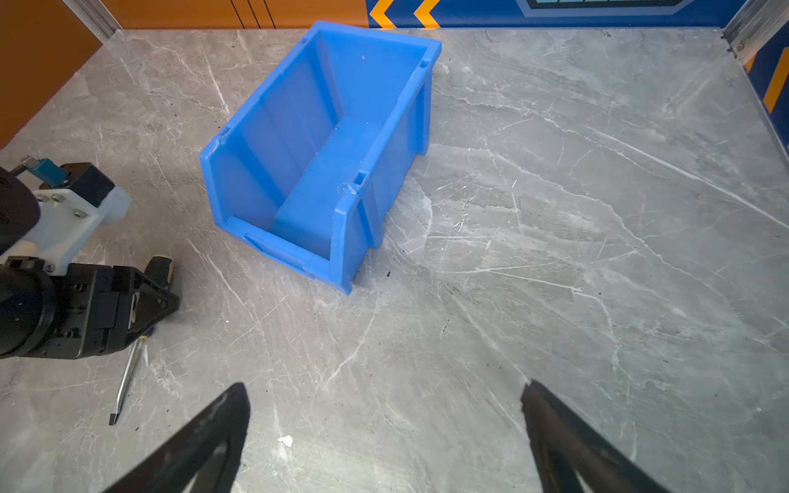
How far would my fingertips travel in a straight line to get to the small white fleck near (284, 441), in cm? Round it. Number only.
21
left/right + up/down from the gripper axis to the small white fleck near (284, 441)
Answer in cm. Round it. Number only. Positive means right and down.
[-9, 17]
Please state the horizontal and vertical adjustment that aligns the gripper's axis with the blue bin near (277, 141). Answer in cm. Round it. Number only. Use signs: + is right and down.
[-12, -4]
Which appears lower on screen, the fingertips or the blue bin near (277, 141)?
the fingertips
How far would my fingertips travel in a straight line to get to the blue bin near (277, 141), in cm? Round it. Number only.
29
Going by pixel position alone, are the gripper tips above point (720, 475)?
yes
